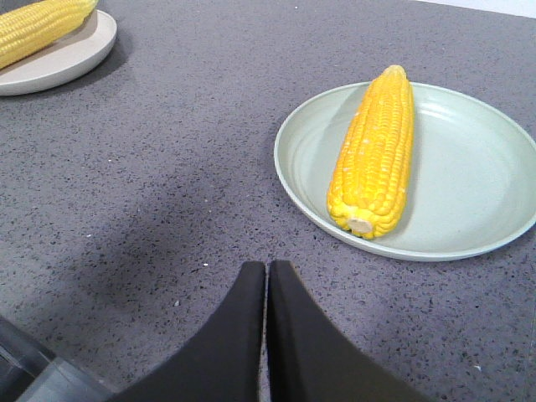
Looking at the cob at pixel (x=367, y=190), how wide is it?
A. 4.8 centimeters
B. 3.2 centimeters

A

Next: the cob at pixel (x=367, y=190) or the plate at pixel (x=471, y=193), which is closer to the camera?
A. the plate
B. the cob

B

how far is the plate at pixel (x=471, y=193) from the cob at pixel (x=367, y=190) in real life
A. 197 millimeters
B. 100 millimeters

B

